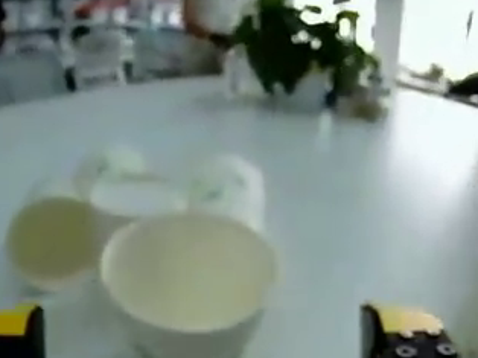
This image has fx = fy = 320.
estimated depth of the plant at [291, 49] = 70.8 cm
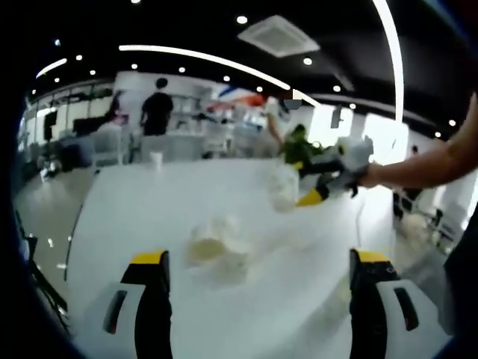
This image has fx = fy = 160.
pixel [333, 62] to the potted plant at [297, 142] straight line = 322.1 cm
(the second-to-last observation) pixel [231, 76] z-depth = 88.6 cm
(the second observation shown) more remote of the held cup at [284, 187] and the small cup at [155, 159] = the small cup
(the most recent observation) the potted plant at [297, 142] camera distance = 79.6 cm
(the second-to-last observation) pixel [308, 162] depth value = 49.1 cm
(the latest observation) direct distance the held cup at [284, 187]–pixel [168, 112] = 240.4 cm
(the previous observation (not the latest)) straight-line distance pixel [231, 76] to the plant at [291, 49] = 22.9 cm
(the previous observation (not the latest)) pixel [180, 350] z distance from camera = 10.2 cm
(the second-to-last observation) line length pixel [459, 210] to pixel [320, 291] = 27.9 cm
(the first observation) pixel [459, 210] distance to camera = 37.0 cm
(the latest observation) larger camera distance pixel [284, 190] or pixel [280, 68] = pixel [280, 68]
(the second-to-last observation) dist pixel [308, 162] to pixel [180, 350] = 41.7 cm
